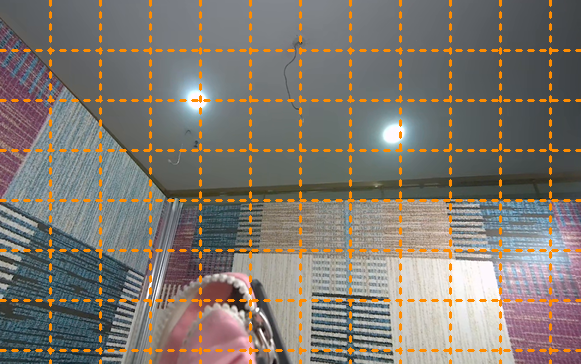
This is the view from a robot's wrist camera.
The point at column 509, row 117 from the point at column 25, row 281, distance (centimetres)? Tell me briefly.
Roughly 246.8 cm.

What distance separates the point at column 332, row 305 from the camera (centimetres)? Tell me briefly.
Around 65.1 cm.

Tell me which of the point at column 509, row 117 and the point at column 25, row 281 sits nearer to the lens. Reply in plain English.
The point at column 25, row 281, by the look of it.

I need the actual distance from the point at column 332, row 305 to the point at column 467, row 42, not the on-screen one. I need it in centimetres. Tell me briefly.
Best guess: 157.0 cm.

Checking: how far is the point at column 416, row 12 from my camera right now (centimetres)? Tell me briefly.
155.5 cm from the camera.

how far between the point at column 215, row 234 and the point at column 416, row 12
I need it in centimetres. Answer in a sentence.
It's about 140.5 cm.

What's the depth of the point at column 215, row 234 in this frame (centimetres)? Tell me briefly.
Around 79.0 cm.

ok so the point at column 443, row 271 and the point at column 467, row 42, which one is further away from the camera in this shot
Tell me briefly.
The point at column 467, row 42.

